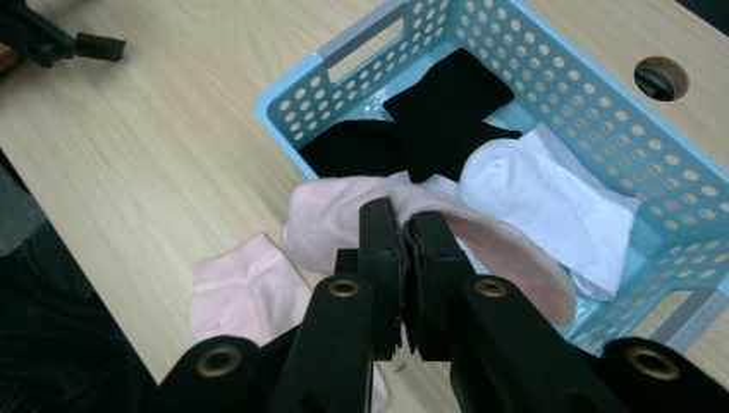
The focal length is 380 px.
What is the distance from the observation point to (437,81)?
13.49 inches

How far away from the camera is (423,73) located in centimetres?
35.7

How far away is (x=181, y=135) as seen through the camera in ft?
1.16

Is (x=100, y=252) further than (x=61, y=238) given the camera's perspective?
No

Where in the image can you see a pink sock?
(499, 250)

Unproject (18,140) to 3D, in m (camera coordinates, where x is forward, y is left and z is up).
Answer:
(0.356, 0.331, 0.063)

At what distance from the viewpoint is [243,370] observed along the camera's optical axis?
2.13 inches

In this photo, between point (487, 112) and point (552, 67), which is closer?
point (552, 67)

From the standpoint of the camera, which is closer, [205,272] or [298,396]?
[298,396]

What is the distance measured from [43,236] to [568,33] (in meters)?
0.56

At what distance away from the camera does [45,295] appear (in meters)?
0.35

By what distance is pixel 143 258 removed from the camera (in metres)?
0.32

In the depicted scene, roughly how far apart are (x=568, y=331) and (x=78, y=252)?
16.39 inches

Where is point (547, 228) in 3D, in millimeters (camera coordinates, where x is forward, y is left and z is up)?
(292, -144, -17)

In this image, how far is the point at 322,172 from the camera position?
32.5 cm

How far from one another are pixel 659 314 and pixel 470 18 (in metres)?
0.29

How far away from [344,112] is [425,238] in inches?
10.88

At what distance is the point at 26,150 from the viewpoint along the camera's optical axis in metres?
0.35
